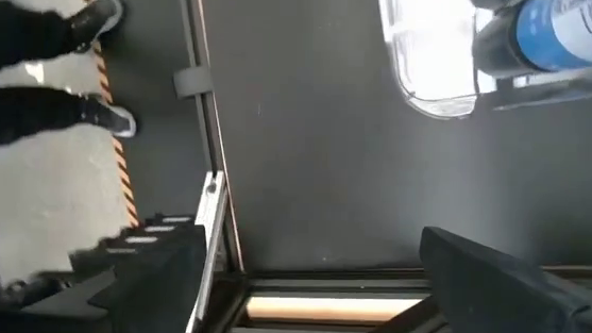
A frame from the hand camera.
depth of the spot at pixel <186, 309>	9 cm
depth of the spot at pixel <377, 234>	33 cm
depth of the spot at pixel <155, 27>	101 cm
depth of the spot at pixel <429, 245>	10 cm
